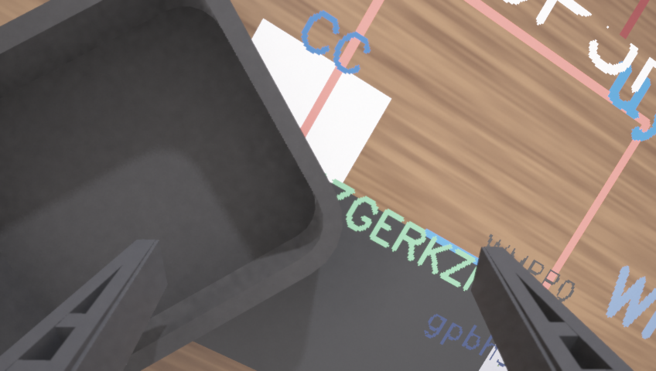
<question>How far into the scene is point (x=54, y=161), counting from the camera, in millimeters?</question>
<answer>128</answer>
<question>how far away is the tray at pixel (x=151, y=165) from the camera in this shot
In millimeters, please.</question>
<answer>132</answer>
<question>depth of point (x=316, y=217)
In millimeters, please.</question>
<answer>132</answer>
